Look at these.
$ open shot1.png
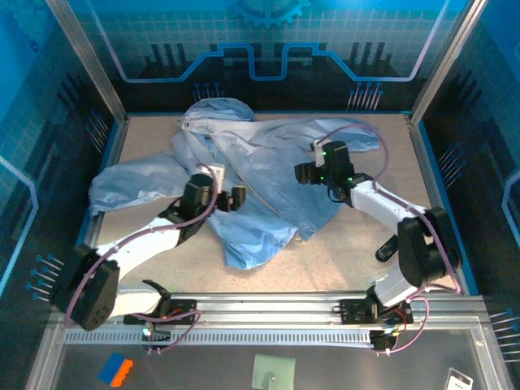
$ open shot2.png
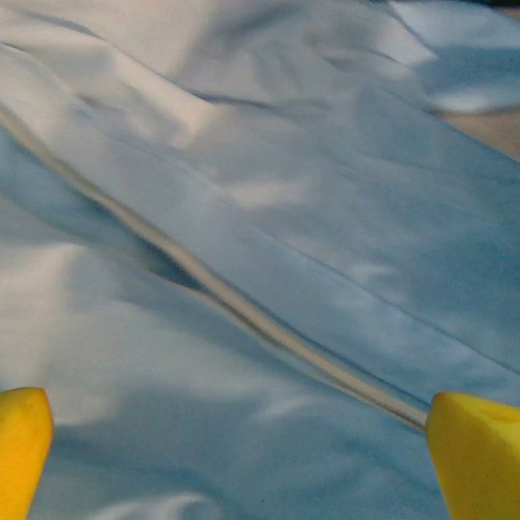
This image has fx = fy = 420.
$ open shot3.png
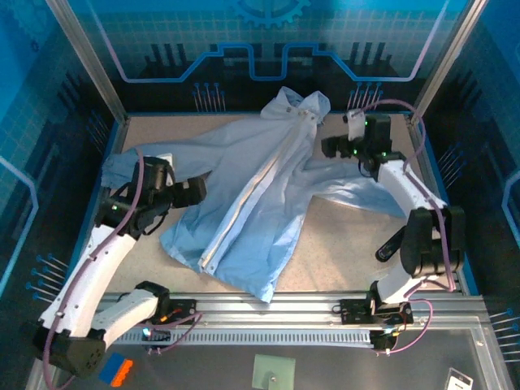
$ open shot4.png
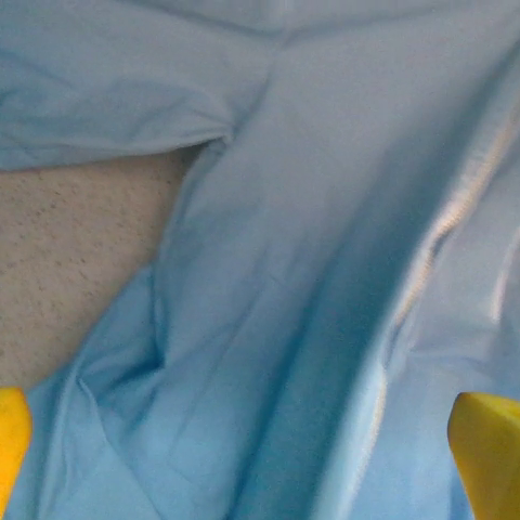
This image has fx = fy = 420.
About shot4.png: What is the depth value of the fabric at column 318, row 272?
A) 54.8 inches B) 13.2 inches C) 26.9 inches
B
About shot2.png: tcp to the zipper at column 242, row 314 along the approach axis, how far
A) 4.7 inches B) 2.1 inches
A
